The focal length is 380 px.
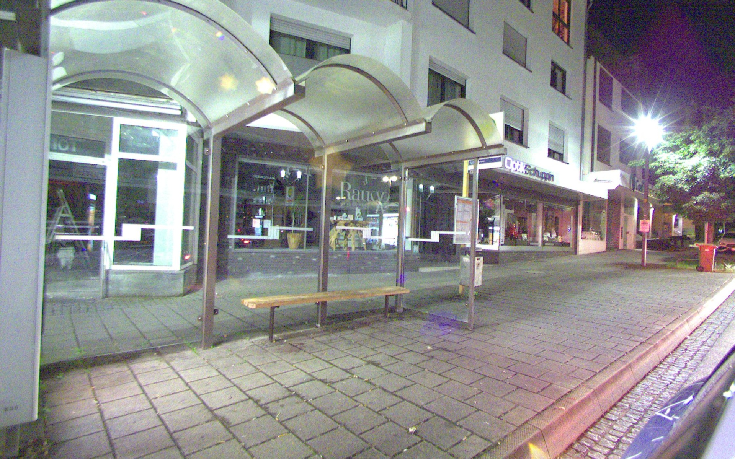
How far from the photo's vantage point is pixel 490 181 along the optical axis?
1321 cm

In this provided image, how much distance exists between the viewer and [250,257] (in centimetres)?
889

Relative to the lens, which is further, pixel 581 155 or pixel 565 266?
pixel 581 155

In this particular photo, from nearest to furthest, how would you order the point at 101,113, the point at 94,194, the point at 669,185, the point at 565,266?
the point at 101,113 < the point at 565,266 < the point at 669,185 < the point at 94,194

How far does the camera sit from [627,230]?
76.8 ft

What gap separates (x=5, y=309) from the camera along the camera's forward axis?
5337mm

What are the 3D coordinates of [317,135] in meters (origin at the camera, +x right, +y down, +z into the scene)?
(-0.60, -1.14, 5.06)

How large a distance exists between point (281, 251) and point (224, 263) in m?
1.33

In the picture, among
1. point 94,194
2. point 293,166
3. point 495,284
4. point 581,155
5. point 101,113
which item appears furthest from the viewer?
point 581,155

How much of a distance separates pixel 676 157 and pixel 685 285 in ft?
28.4

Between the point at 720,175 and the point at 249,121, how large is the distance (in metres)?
16.3

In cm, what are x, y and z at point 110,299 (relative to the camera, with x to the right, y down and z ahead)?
(-411, 117, 621)

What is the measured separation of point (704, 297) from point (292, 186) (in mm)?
16053

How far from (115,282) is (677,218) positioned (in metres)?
40.5

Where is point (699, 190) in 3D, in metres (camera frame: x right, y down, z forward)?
(12.43, -1.23, 14.04)

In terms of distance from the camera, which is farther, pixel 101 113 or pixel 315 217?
pixel 315 217

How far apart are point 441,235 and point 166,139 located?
5232 mm

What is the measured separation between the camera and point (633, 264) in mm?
13796

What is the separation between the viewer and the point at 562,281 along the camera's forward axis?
31.0 feet

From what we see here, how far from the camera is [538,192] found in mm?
15640

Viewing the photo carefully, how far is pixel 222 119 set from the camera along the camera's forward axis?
12.8 feet

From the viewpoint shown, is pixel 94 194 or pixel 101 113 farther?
pixel 94 194

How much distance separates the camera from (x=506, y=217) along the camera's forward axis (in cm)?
1553
